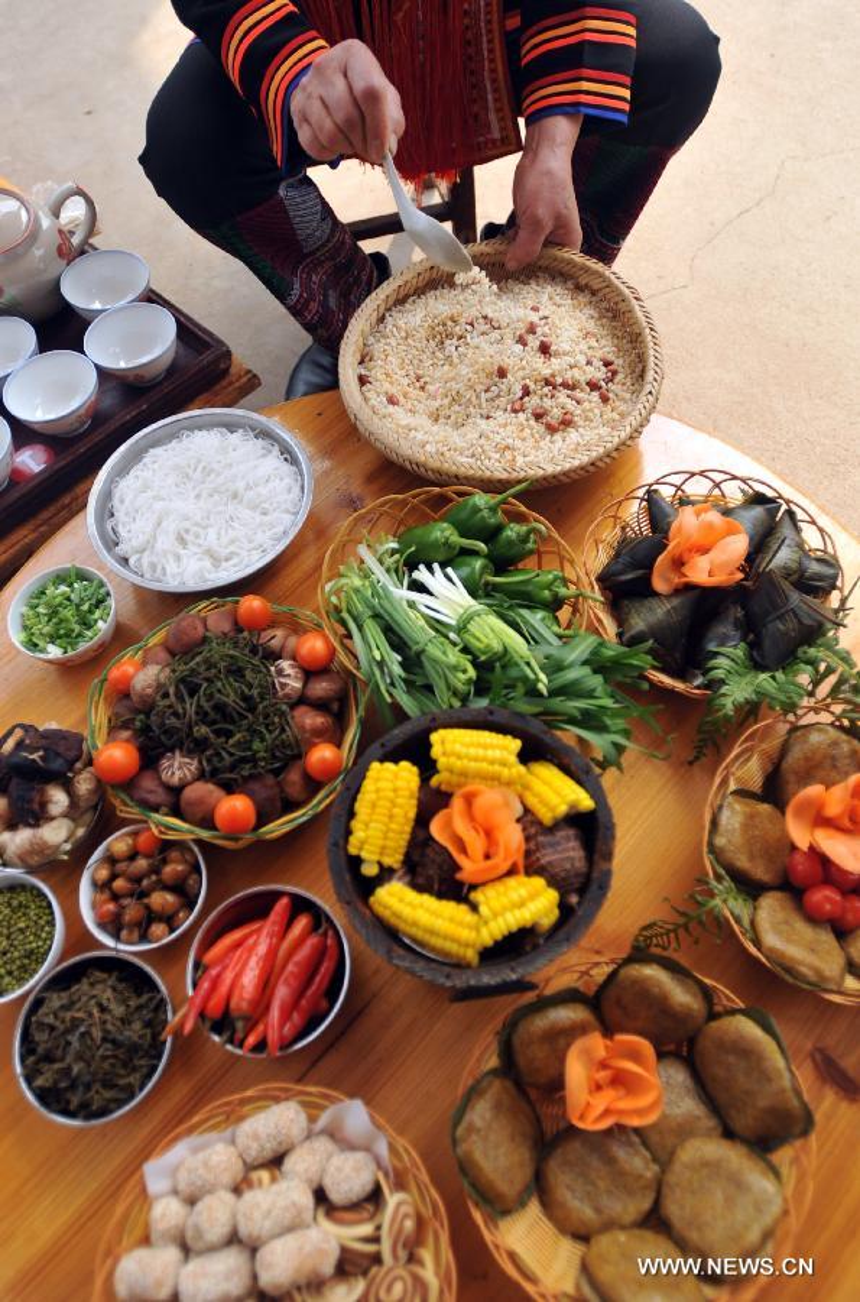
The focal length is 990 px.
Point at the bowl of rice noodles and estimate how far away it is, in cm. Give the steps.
Pixel: (200, 499)
Endpoints: (90, 540), (310, 462)
Size in the image = sqrt((310 - 90)^2 + (540 - 462)^2) = 233 px
Real size ≈ 23.5 cm
Depth = focal length * real size / size in the image = 990 * 23.5 / 233 = 99.8 cm
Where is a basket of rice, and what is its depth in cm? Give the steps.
Pixel: (502, 368)
Endpoints: (340, 376), (661, 362)
Size in the image = sqrt((661 - 340)^2 + (376 - 362)^2) = 321 px
Real size ≈ 33.7 cm
Depth = focal length * real size / size in the image = 990 * 33.7 / 321 = 103.9 cm
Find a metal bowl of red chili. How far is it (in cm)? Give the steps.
Pixel: (281, 977)
Endpoints: (227, 1048), (311, 894)
Size in the image = sqrt((311 - 227)^2 + (1048 - 894)^2) = 175 px
Real size ≈ 13.3 cm
Depth = focal length * real size / size in the image = 990 * 13.3 / 175 = 75.2 cm
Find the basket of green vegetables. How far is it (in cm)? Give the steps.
Pixel: (476, 618)
Endpoints: (337, 537), (655, 719)
Size in the image = sqrt((655 - 337)^2 + (719 - 537)^2) = 366 px
Real size ≈ 32.1 cm
Depth = focal length * real size / size in the image = 990 * 32.1 / 366 = 86.8 cm
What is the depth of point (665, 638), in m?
0.86
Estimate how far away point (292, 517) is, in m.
1.00
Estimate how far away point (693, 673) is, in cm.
87.2
